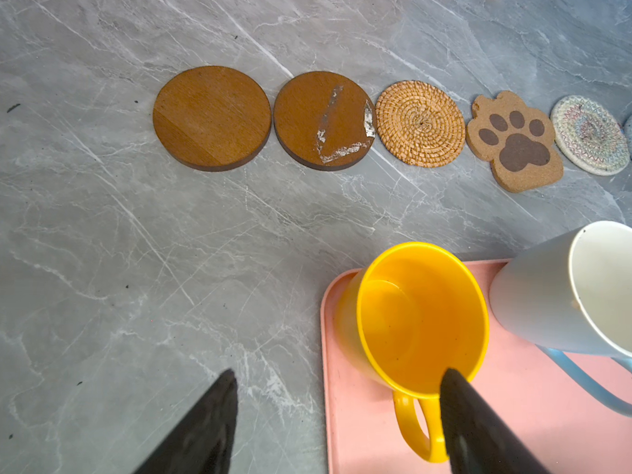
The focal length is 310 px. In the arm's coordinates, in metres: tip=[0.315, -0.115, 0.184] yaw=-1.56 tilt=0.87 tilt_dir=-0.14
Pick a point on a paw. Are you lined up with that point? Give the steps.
Paw: pixel (515, 140)
Where the gripper would land if lowered vertically: (301, 365)
Gap right in the picture ~ 0.237 m
Gap up in the picture ~ 0.218 m
Picture right, in the arm's axes = (cos(yaw), sin(yaw)) = (cos(-1.56), sin(-1.56)) = (0.011, -1.000)
Picture up, in the arm's axes = (-sin(yaw), cos(yaw)) = (1.000, 0.011)
Move = gap right * picture right + gap up * picture up = 0.237 * (0.011, -1.000) + 0.218 * (1.000, 0.011) = (0.221, -0.235) m
Target = tip + move = (0.315, -0.115) + (0.221, -0.235) = (0.536, -0.350) m
Distance to move = sqrt(0.221**2 + (-0.235)**2) = 0.323 m
Lined up (within 0.02 m)? 0.323 >= 0.02, so no
